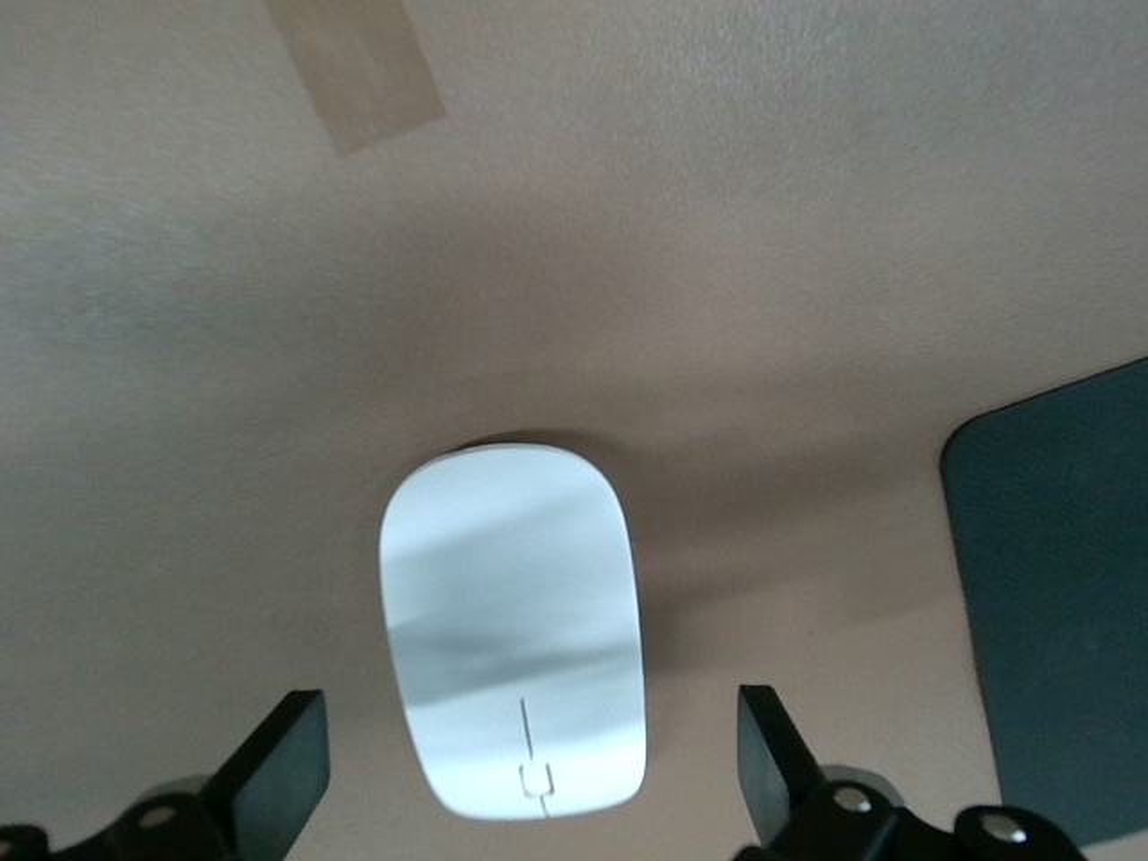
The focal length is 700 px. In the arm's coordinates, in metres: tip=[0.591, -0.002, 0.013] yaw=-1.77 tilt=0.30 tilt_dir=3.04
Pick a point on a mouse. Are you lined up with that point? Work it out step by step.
Mouse: pixel (515, 650)
Going straight down, the gripper lands at: (537, 672)
Offset right in the image ~ -0.006 m
Offset up in the image ~ 0.007 m
Image right, in the arm's axes = (cos(yaw), sin(yaw)) = (cos(-1.77), sin(-1.77)) = (-0.198, -0.980)
Image up, in the arm's axes = (-sin(yaw), cos(yaw)) = (0.980, -0.198)
Move = offset right * image right + offset up * image up = -0.006 * (-0.198, -0.980) + 0.007 * (0.980, -0.198) = (0.008, 0.004) m
Target = tip + move = (0.591, -0.002) + (0.008, 0.004) = (0.599, 0.002) m
Distance to move = sqrt(0.008**2 + 0.004**2) = 0.009 m
Lined up (within 0.02 m)? 0.009 < 0.02, so yes
